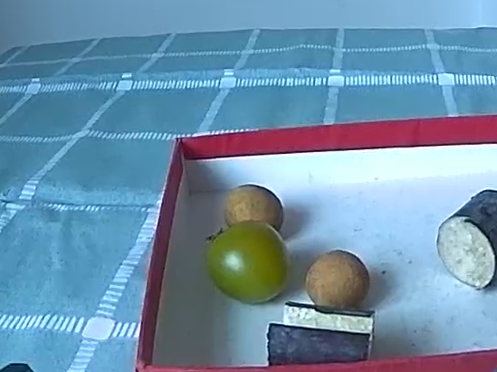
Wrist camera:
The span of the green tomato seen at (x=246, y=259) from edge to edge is 3 cm.
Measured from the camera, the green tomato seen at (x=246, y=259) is 27 cm away.
